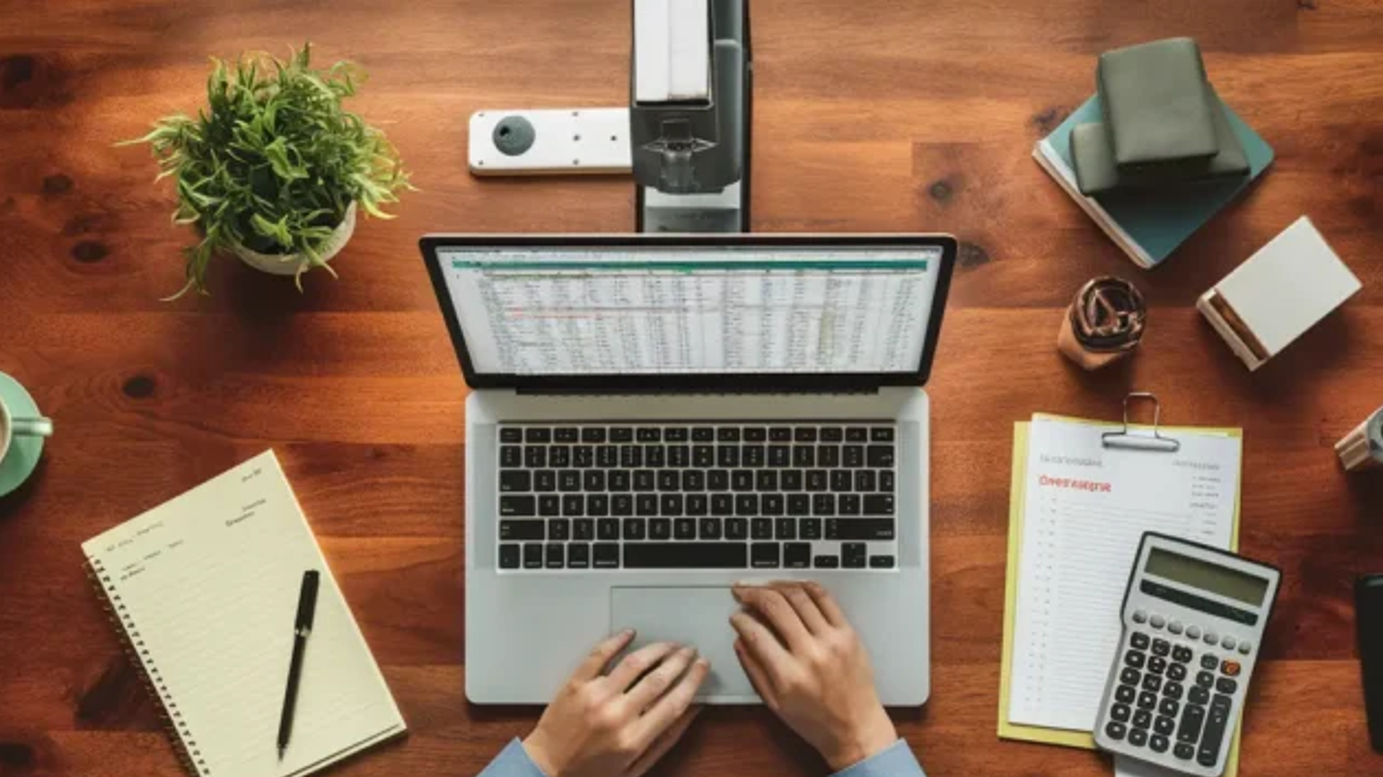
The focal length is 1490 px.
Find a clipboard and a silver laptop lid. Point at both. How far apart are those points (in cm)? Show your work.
Clipboard: at (1015, 565), depth ≈ 104.3 cm
Silver laptop lid: at (694, 310), depth ≈ 95.2 cm
Offset across the image ≈ 28.0 cm
Depth offset = 104.3 − 95.2 = 9.1 cm
Total distance = √(offset across the image² + depth offset²) = √(28.0² + 9.1²) = 29.4 cm
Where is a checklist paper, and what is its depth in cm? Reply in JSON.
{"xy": [1100, 552], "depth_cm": 104.1}
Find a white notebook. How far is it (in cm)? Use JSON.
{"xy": [242, 633], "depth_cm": 104.2}
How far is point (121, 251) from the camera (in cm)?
109.4
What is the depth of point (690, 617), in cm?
103.2
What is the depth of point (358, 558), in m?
1.06
